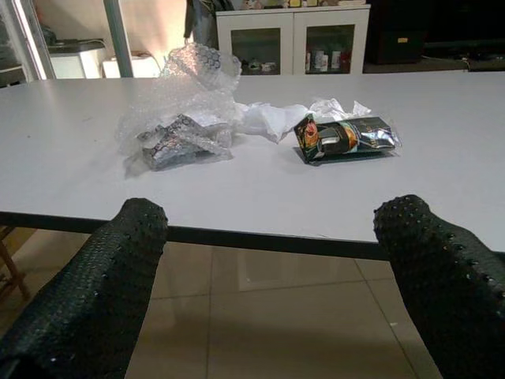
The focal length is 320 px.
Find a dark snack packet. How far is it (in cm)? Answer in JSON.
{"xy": [346, 137], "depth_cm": 31.1}
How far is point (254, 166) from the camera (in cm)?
31.6
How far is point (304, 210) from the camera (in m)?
0.246
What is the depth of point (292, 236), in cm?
21.8
